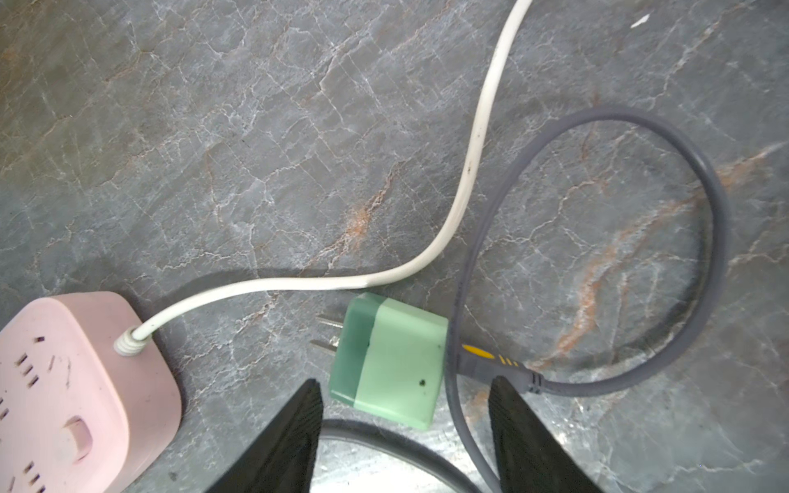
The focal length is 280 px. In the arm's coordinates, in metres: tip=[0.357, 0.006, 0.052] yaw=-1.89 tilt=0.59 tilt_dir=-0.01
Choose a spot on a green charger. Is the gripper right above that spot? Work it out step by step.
Green charger: at (397, 359)
Where the gripper would land: (408, 382)
Gap right in the image: about -0.005 m
Gap up in the image: about 0.008 m
Image right, in the arm's axes = (cos(yaw), sin(yaw)) = (cos(-1.89), sin(-1.89)) = (-0.314, -0.949)
Image up, in the arm's axes = (-sin(yaw), cos(yaw)) = (0.949, -0.314)
Move = gap right * image right + gap up * image up = -0.005 * (-0.314, -0.949) + 0.008 * (0.949, -0.314) = (0.009, 0.002) m
Target = tip + move = (0.357, 0.006) + (0.009, 0.002) = (0.366, 0.008) m
Length of the move = sqrt(0.009^2 + 0.002^2) = 0.009 m
Lined up (within 0.02 m)? 0.009 < 0.02, so yes
